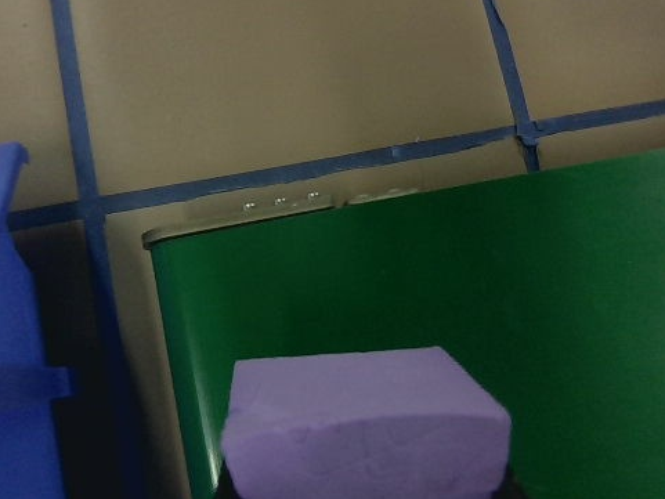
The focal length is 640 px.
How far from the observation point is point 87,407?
1.015ft

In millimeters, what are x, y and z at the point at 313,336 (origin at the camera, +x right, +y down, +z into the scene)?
(-8, 36, 262)

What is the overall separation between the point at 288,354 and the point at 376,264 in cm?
5.3

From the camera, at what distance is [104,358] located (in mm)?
315

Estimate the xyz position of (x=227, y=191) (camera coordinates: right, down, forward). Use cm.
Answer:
(-5.6, -3.1, 33.9)

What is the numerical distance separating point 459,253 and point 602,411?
88 mm

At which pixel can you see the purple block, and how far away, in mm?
[361, 449], 127 mm

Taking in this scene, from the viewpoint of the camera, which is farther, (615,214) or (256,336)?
(615,214)

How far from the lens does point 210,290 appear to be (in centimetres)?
26.0

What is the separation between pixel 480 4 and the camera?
380 mm

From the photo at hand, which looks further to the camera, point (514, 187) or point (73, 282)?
point (73, 282)

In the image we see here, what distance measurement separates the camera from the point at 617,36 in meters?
0.389

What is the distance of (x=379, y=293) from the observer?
0.269 m

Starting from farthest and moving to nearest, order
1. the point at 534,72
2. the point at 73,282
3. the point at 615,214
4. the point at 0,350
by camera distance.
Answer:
the point at 534,72, the point at 73,282, the point at 615,214, the point at 0,350

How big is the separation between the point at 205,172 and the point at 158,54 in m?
0.071

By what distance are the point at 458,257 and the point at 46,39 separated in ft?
0.810

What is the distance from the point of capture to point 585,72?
382mm

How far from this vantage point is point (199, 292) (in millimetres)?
259
